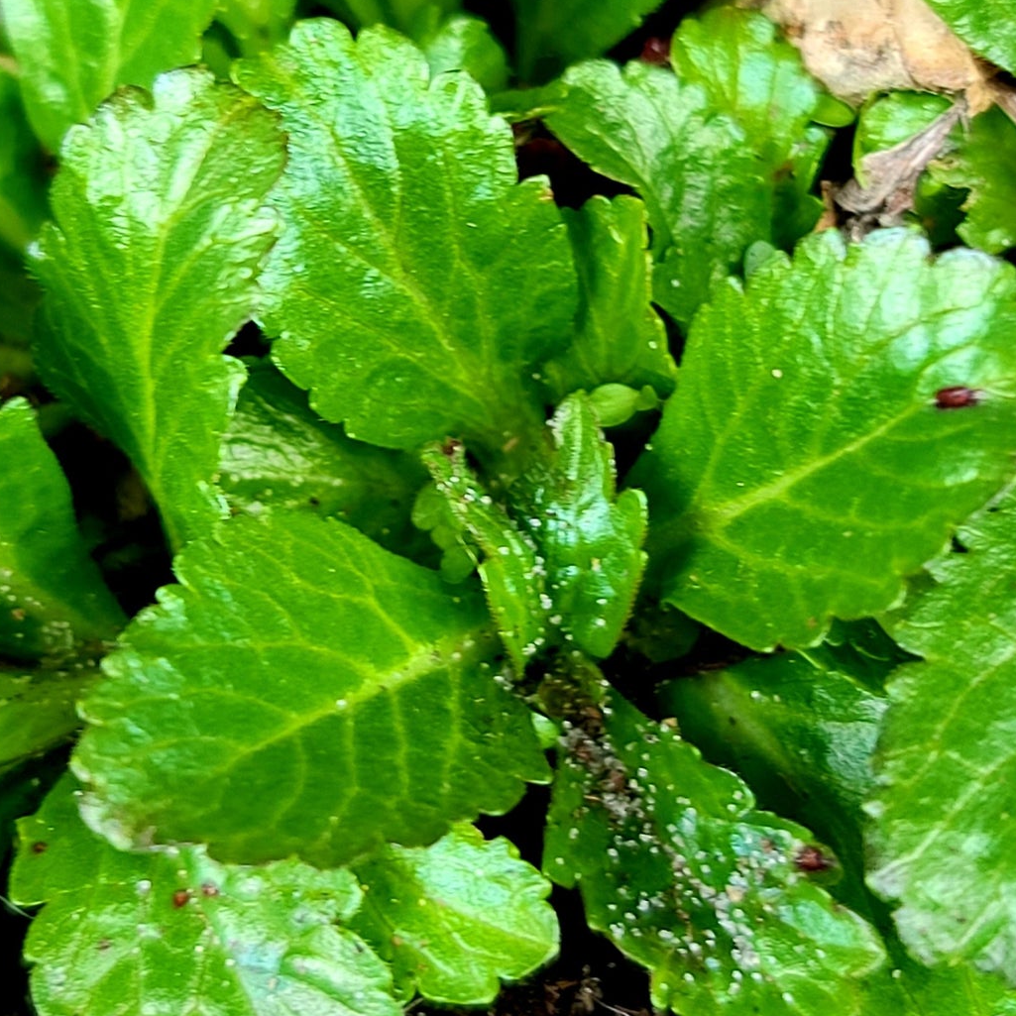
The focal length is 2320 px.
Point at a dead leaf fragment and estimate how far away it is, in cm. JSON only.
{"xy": [860, 0], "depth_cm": 22.0}
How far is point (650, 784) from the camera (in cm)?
19.6
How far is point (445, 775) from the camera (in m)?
0.186
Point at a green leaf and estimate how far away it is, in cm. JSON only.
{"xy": [158, 279], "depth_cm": 19.1}
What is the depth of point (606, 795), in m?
0.196
